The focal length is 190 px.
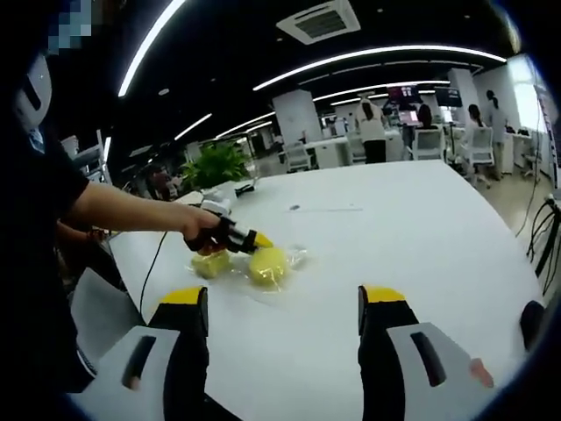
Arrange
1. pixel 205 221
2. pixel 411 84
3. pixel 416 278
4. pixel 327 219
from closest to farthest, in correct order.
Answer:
pixel 416 278
pixel 205 221
pixel 327 219
pixel 411 84

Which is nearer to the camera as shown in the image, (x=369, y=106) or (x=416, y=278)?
(x=416, y=278)

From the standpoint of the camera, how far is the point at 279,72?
3386mm

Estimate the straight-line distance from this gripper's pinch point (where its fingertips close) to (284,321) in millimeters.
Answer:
176

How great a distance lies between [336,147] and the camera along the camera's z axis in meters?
2.994

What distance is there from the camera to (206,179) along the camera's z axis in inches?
33.90

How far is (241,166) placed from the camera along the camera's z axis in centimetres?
92.8

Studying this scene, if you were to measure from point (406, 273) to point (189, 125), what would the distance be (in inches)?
229.39

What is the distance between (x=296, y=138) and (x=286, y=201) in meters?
5.167

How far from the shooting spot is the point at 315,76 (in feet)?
13.980

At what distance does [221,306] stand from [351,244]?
0.998ft

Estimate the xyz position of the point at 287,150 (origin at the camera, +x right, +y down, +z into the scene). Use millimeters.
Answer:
(99, -1168, 3665)

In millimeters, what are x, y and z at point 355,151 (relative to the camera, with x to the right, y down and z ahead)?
(1266, -975, 2934)

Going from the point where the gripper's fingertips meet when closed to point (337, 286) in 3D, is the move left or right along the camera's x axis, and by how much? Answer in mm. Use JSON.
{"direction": "right", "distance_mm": 85}

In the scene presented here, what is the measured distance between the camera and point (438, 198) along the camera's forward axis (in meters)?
0.418

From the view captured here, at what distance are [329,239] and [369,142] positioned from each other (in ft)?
8.026

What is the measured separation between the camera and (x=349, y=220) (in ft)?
1.591

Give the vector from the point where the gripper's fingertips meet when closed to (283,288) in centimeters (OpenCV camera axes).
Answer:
(-0.9, 9.7, 19.6)

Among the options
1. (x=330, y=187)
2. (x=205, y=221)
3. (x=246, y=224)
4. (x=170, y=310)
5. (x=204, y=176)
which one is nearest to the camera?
(x=170, y=310)

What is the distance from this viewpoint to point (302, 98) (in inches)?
200.53

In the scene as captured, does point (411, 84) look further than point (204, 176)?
Yes

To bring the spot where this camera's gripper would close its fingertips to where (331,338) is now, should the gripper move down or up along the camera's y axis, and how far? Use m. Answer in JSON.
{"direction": "down", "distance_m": 0.124}

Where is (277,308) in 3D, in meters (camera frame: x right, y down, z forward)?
(-0.008, 0.171, 0.282)

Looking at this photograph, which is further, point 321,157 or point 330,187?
point 321,157

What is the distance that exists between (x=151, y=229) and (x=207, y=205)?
143 millimetres

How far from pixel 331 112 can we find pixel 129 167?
6640mm

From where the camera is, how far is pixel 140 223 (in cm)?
26.4
